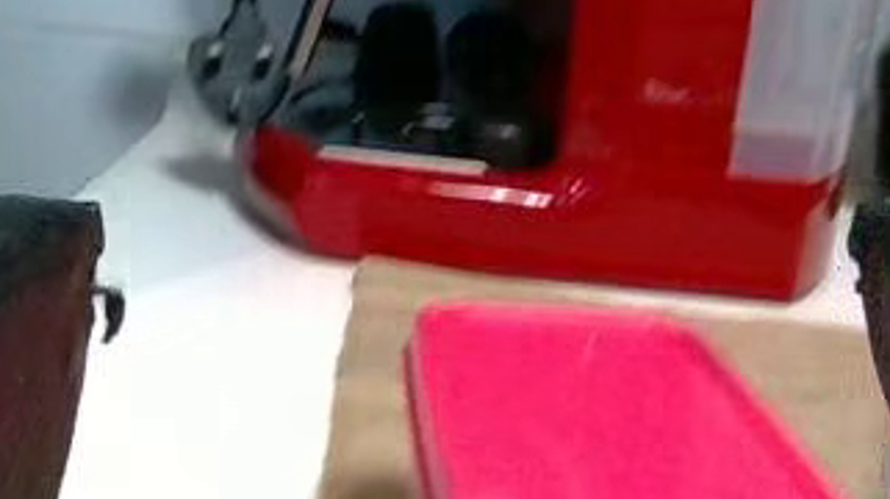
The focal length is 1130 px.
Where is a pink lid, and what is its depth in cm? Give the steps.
Position in the image: (608, 478)
Endpoints: (416, 453), (825, 480)
Apparent span = sqrt((825 - 416)^2 + (480 - 453)^2) = 410 px
True span: about 6.1 cm
Depth = focal length * true span / apparent span = 1130 * 6.1 / 410 = 16.8 cm
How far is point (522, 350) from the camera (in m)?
0.197
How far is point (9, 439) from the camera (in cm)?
7.6
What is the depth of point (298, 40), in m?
0.465
